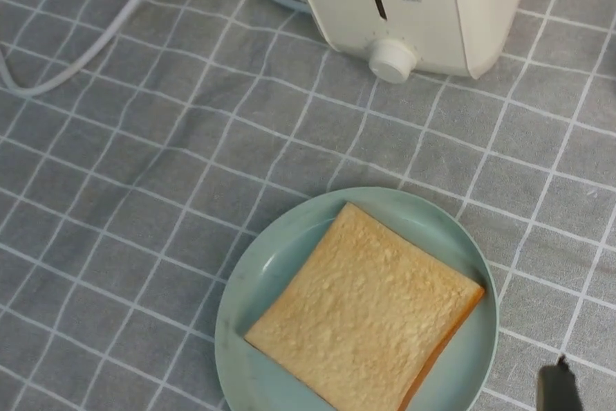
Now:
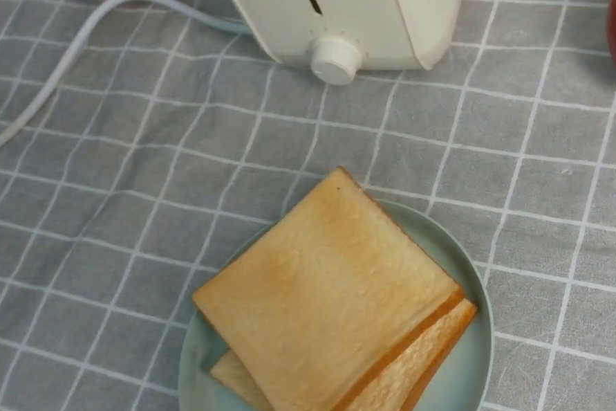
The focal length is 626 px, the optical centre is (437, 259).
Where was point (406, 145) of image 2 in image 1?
[448, 146]
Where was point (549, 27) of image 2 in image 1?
[592, 52]
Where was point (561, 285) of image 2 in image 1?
[574, 298]
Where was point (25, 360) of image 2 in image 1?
[79, 293]
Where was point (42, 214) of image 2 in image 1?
[97, 157]
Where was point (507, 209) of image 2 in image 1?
[534, 220]
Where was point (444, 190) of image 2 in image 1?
[478, 194]
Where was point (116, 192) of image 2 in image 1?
[169, 147]
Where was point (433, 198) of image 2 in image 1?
[466, 199]
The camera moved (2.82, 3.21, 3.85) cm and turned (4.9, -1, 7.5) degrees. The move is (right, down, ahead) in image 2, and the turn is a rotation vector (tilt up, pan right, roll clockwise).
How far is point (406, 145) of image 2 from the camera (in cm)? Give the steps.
In image 1: (448, 146)
Lens distortion: small
Without the rotation = (448, 146) rotated by (-4.9, 1, -7.5) degrees = (448, 199)
Parallax in y = 199 - 145 = 54 px
Pixels from centre = 199 - 259 = -60 px
Depth = (focal length × move down - pixels from centre × move ahead) / parallax = (626 × 3.21 - (-60) × 3.85) / 54 = (2009.46 - (-231)) / 54 = 2240.46 / 54 = 41.5 cm
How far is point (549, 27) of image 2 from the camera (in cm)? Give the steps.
In image 1: (592, 52)
Lens distortion: small
Without the rotation = (592, 52) rotated by (-4.9, 1, -7.5) degrees = (575, 90)
Parallax in y = 90 - 27 = 63 px
Pixels from centre = 90 - 259 = -169 px
Depth = (focal length × move down - pixels from centre × move ahead) / parallax = (626 × 3.21 - (-169) × 3.85) / 63 = (2009.46 - (-650.65)) / 63 = 2660.11 / 63 = 42.2 cm
